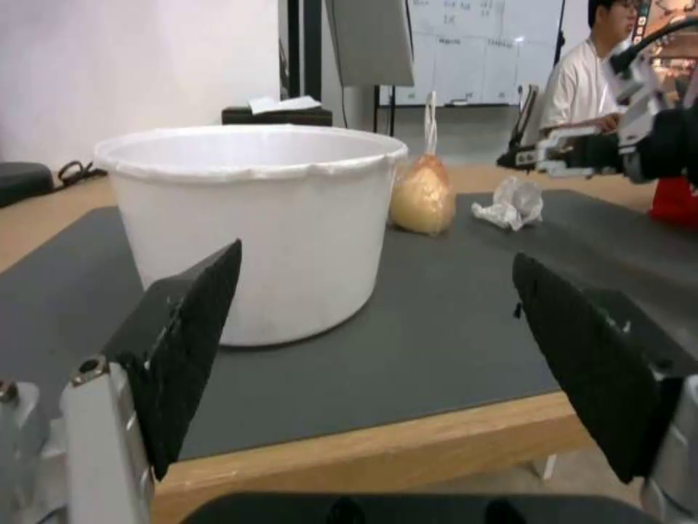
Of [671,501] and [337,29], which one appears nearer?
[671,501]

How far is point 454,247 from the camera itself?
412mm

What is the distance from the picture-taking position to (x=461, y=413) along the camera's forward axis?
0.212m

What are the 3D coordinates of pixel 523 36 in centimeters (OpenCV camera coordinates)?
(156.3, -154.0, 314.3)

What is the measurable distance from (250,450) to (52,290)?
255 millimetres

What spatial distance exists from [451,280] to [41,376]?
0.324m

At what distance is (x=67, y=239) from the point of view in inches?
16.14

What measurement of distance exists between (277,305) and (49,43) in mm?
755

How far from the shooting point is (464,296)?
0.320 meters

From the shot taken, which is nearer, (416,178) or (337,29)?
(416,178)

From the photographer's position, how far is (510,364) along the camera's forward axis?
24.5cm

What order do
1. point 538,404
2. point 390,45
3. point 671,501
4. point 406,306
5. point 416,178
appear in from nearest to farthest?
point 671,501 → point 538,404 → point 406,306 → point 416,178 → point 390,45

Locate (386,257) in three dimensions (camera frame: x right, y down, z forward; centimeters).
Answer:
(4.1, -0.6, 38.5)

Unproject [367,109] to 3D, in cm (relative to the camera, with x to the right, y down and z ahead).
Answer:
(16.1, -100.7, 305.8)

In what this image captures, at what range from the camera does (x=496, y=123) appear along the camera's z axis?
3429 mm

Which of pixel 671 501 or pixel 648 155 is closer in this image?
pixel 671 501

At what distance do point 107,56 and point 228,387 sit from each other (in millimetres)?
720

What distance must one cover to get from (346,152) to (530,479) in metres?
1.142

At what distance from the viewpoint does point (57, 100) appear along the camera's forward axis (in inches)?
27.27

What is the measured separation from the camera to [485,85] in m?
3.162

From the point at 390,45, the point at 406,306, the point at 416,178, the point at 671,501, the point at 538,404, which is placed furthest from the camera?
the point at 390,45

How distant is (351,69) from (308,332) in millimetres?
1945

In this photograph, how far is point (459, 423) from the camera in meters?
0.207
